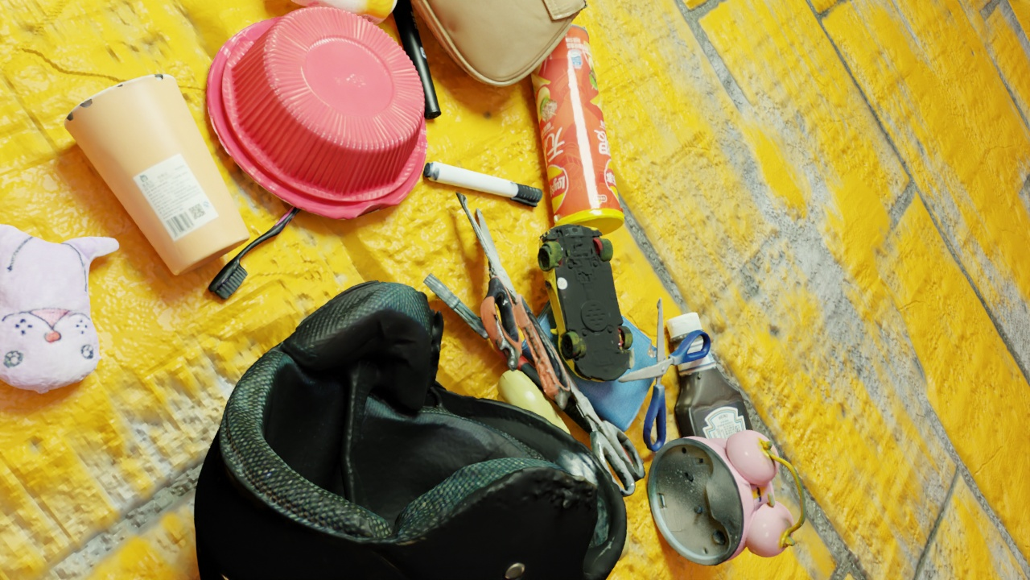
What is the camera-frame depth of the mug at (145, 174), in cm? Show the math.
Opposite edges: (112, 85), (199, 265)
Real size across the line of sight: about 13.9 cm
Size in the image = sqrt((199 - 112)^2 + (265 - 85)^2) = 200 px
Focal length: about 740 px
Distance = focal length * real size / size in the image = 740 * 13.9 / 200 = 51.4 cm
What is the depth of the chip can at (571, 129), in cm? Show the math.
Opposite edges: (567, 30), (607, 233)
Real size across the line of sight: about 21.5 cm
Size in the image = sqrt((607 - 567)^2 + (233 - 30)^2) = 207 px
Distance = focal length * real size / size in the image = 740 * 21.5 / 207 = 76.9 cm
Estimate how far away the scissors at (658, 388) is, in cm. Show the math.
Opposite edges: (700, 326), (643, 441)
Real size across the line of sight: about 12.4 cm
Size in the image = sqrt((700 - 643)^2 + (441 - 326)^2) = 128 px
Distance = focal length * real size / size in the image = 740 * 12.4 / 128 = 71.7 cm
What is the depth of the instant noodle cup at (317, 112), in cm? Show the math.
Opposite edges: (207, 108), (424, 108)
Real size across the line of sight: about 17.9 cm
Size in the image = 424 - 207 = 217 px
Distance = focal length * real size / size in the image = 740 * 17.9 / 217 = 61.0 cm
